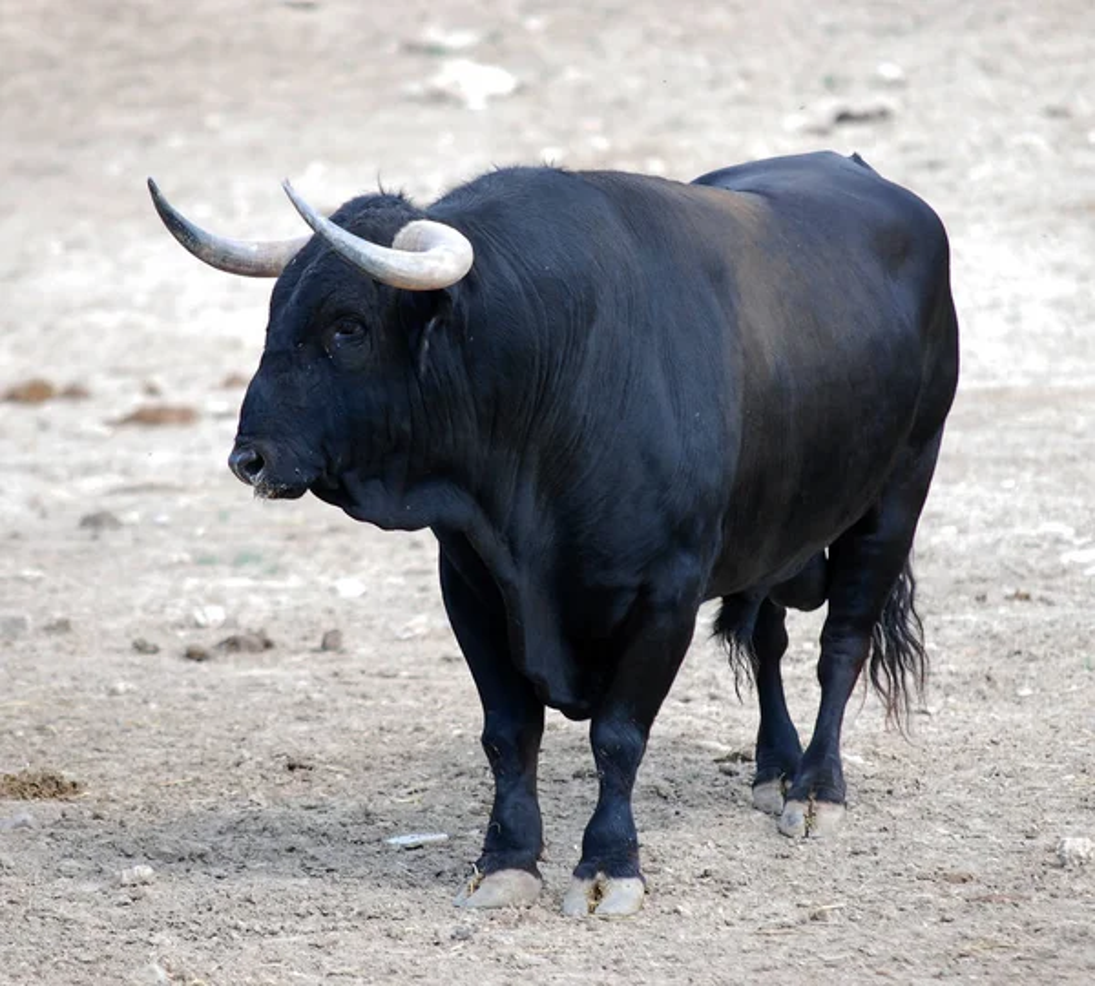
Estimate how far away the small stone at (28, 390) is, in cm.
3037.5
